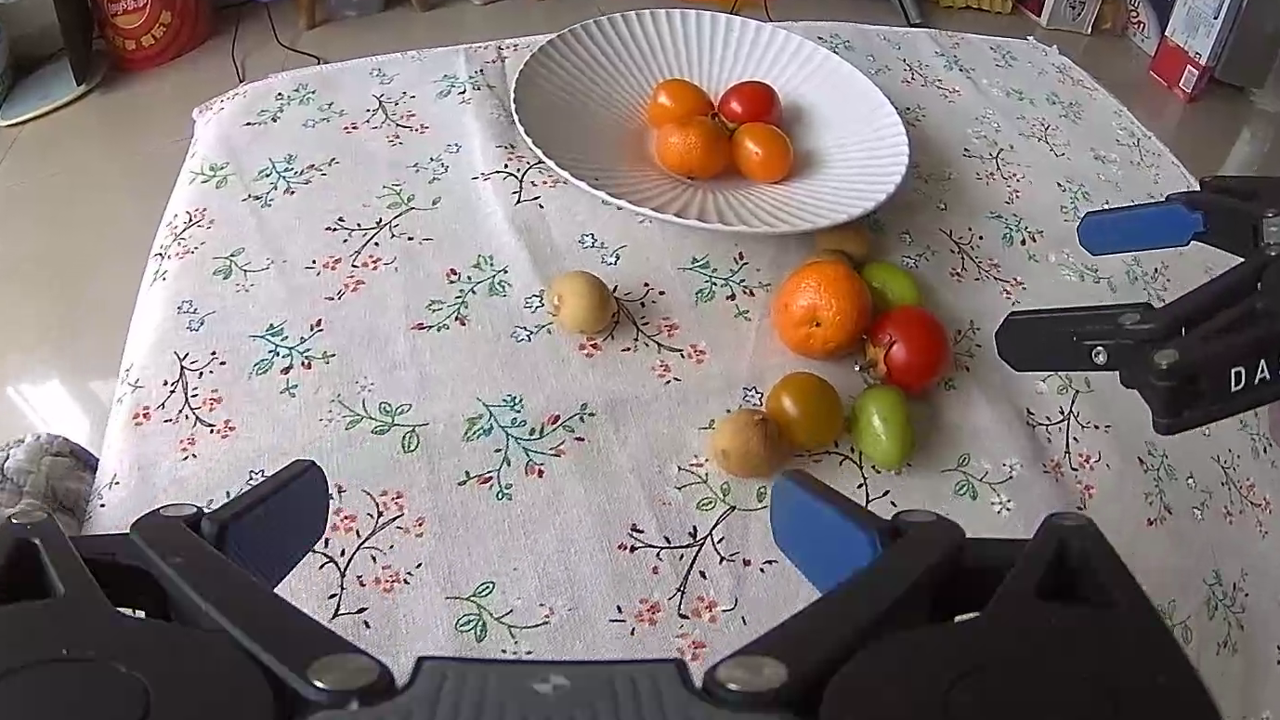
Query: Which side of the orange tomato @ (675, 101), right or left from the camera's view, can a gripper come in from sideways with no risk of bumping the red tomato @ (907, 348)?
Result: Left.
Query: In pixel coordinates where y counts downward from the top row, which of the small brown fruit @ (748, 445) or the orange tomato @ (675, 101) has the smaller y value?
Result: The orange tomato.
